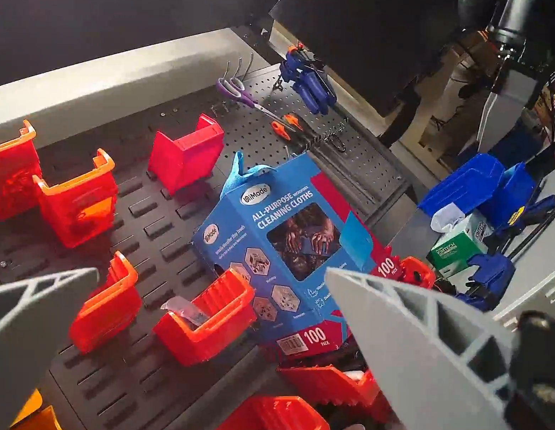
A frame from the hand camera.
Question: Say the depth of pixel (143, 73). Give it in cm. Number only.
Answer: 93.3

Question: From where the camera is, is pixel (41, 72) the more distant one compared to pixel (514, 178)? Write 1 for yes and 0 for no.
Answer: 0

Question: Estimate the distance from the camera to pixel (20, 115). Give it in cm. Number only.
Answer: 69.6

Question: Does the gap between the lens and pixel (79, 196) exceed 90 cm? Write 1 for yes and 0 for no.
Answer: 0

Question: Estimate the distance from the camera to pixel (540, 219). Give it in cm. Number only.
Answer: 66.2

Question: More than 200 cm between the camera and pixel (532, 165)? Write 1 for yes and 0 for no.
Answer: 0

